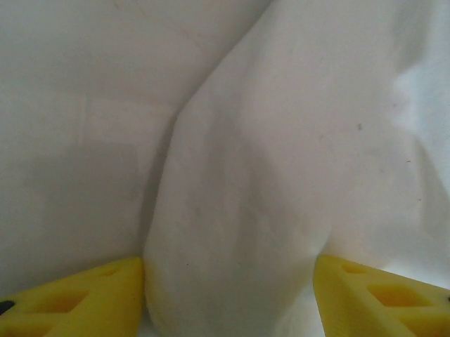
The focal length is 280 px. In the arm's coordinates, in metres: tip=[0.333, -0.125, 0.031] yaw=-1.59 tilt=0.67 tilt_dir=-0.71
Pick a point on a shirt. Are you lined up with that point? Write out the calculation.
Shirt: pixel (281, 176)
Spot straight below the gripper: (229, 270)
Error right in the image ≈ 0.019 m
Error up in the image ≈ 0.031 m
Image right, in the arm's axes = (cos(yaw), sin(yaw)) = (cos(-1.59), sin(-1.59)) = (-0.019, -1.000)
Image up, in the arm's axes = (-sin(yaw), cos(yaw)) = (1.000, -0.019)
Move = error right * image right + error up * image up = 0.019 * (-0.019, -1.000) + 0.031 * (1.000, -0.019) = (0.031, -0.020) m
Goal = tip + move = (0.333, -0.125) + (0.031, -0.020) = (0.364, -0.145) m
Distance to move = sqrt(0.031^2 + (-0.020)^2) = 0.037 m
Lined up (within 0.02 m)? 0.037 >= 0.02, so no
